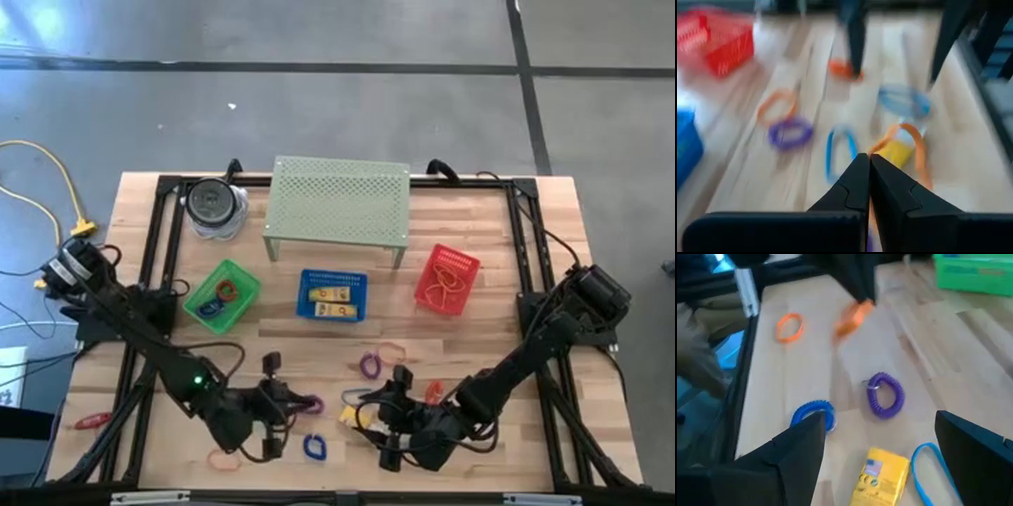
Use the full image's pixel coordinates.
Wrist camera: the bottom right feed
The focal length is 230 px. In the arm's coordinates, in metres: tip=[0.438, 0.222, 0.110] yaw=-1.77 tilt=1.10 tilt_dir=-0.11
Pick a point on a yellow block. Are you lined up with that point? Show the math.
Yellow block: pixel (879, 474)
Going straight down, the gripper lands at: (897, 486)
Gap right in the image ~ -0.014 m
Gap up in the image ~ 0.010 m
Image right, in the arm's axes = (cos(yaw), sin(yaw)) = (cos(-1.77), sin(-1.77)) = (-0.198, -0.980)
Image up, in the arm's axes = (-sin(yaw), cos(yaw)) = (0.980, -0.198)
Move = gap right * image right + gap up * image up = -0.014 * (-0.198, -0.980) + 0.010 * (0.980, -0.198) = (0.013, 0.012) m
Goal = tip + move = (0.438, 0.222) + (0.013, 0.012) = (0.451, 0.234) m
Length of the move = sqrt(0.013**2 + 0.012**2) = 0.018 m
Lined up (within 0.02 m)? 0.018 < 0.02, so yes
